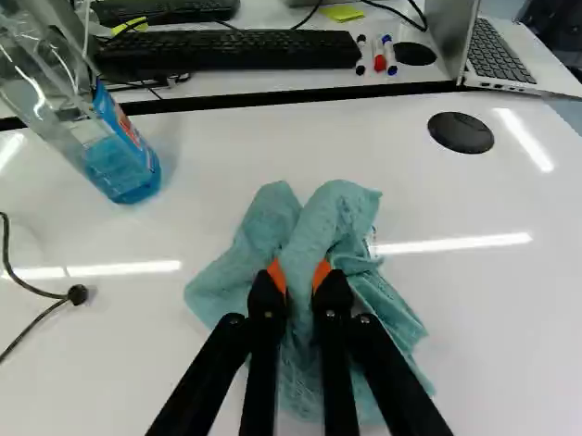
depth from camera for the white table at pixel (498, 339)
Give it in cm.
17.4 cm
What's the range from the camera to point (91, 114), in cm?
18.3 cm
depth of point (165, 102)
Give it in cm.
35.5 cm
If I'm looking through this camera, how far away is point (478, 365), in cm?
16.5 cm
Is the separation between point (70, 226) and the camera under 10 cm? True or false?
false
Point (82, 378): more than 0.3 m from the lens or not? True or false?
false
